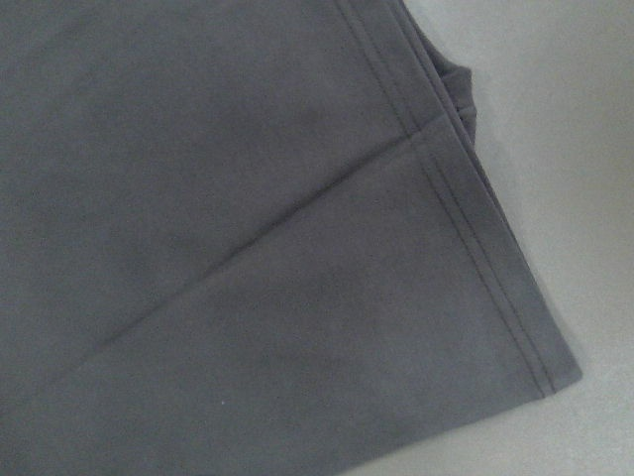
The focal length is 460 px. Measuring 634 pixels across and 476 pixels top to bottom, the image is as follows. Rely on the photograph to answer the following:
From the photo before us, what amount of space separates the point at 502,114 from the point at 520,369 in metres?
0.113

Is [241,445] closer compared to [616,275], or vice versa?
[616,275]

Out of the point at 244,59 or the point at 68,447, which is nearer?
the point at 244,59

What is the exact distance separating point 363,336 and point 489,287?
0.200 ft

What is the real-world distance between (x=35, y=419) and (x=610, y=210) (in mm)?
299

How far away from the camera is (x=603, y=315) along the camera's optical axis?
0.199m

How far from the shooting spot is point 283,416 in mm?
219

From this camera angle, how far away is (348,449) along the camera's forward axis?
8.51 inches

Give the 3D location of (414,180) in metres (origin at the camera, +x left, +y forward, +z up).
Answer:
(-0.043, 0.206, 0.025)

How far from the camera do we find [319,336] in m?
0.215

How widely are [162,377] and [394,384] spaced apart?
0.370 ft

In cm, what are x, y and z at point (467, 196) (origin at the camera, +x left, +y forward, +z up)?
(-6.6, 20.4, 1.8)

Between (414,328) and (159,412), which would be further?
(159,412)

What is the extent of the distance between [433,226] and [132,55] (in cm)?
16.7

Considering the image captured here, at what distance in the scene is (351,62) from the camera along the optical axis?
0.209 m

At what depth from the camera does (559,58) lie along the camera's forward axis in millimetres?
199

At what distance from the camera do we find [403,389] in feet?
0.690

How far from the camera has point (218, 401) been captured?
22.3 cm

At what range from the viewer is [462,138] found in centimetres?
20.3

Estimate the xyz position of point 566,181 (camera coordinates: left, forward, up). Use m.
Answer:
(-0.108, 0.200, 0.024)

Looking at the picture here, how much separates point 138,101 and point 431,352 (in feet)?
0.602
